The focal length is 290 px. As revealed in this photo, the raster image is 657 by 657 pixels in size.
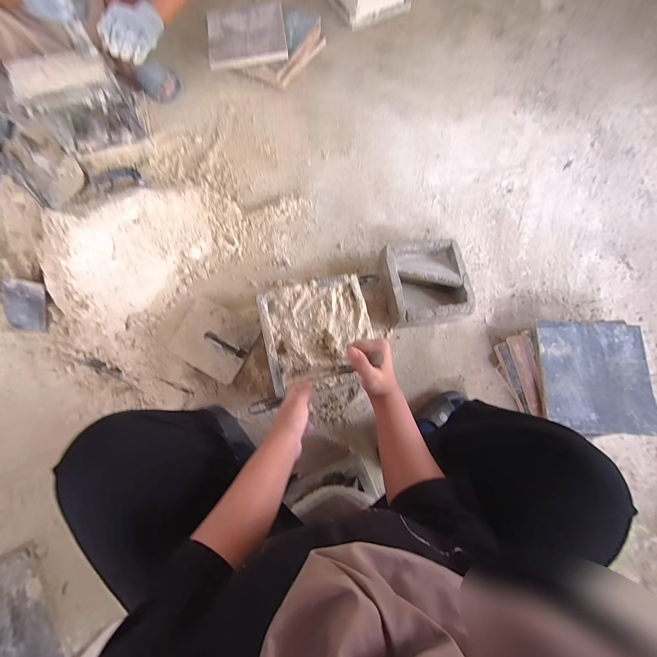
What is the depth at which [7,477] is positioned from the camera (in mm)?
693

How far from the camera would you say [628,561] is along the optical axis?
2.199ft

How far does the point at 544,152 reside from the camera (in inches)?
34.34

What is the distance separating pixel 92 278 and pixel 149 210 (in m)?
0.209

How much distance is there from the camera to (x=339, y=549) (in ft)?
0.717

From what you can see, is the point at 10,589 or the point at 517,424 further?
the point at 10,589

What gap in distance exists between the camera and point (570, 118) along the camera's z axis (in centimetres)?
89.3

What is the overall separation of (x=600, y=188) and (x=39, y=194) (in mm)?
1623

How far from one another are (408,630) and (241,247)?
0.827 m

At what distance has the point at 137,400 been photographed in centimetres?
71.8

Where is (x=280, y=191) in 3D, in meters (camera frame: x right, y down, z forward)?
(-0.147, -0.416, 0.889)

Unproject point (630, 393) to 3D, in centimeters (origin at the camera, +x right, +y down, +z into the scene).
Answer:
(67.6, 14.5, 65.6)

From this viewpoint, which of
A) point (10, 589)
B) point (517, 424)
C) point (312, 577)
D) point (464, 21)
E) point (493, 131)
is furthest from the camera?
point (464, 21)

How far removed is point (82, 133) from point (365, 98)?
2.672 ft

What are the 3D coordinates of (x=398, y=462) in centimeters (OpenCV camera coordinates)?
(9.0, 17.3, 37.8)

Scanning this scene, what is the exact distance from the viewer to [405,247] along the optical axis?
2.395 feet

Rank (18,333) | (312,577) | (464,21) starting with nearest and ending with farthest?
1. (312,577)
2. (18,333)
3. (464,21)

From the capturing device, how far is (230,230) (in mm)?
825

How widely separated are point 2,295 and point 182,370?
20.69 inches

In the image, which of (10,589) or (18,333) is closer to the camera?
(10,589)

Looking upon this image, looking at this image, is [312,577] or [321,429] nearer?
[312,577]

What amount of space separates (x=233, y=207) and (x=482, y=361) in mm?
804

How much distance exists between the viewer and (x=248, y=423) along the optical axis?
726mm
